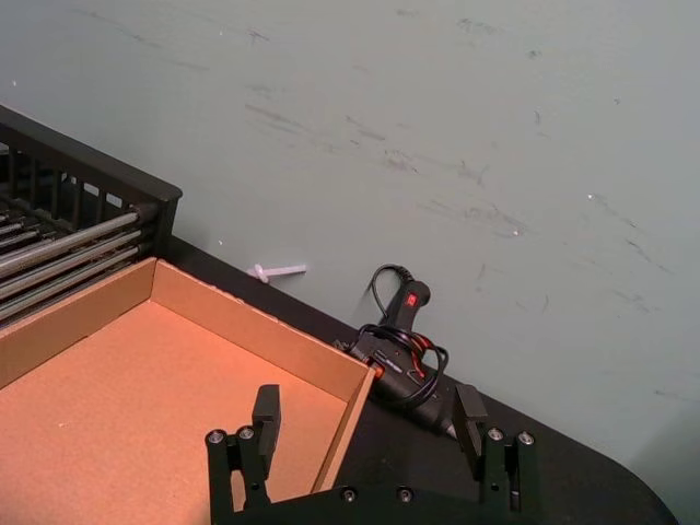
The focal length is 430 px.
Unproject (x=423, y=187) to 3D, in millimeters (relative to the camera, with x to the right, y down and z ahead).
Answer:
(62, -71, 373)

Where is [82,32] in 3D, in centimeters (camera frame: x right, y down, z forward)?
(-27.1, -23.8, 42.9)

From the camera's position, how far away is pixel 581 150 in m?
0.327

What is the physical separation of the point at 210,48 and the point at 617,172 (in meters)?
0.361

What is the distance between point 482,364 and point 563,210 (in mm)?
162

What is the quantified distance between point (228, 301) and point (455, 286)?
20.1 cm

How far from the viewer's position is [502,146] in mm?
343

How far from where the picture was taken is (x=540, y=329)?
15.13 inches

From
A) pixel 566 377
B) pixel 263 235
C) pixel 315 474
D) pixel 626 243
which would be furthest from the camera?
pixel 263 235

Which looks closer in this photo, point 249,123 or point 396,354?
point 396,354

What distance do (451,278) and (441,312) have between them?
36mm

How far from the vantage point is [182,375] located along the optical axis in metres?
0.304

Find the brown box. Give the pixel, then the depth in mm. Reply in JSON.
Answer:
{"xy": [164, 405], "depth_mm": 278}

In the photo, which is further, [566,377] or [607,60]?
[566,377]

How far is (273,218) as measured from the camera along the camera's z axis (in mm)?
430

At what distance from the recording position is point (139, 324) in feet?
1.091

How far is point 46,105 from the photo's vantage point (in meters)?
0.475

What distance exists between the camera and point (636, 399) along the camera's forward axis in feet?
1.245
